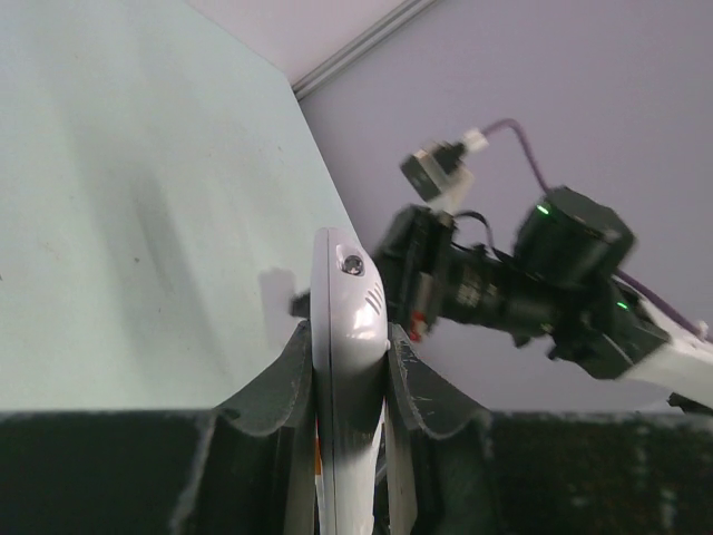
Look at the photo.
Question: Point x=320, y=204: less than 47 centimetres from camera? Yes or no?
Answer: no

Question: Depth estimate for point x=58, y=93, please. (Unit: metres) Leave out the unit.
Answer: 0.366

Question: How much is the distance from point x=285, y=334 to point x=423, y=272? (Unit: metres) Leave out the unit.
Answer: 0.238

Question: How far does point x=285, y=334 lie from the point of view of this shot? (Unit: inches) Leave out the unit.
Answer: 19.7

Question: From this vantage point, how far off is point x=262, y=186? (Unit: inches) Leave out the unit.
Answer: 24.0

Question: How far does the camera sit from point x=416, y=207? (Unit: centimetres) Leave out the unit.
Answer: 32.3

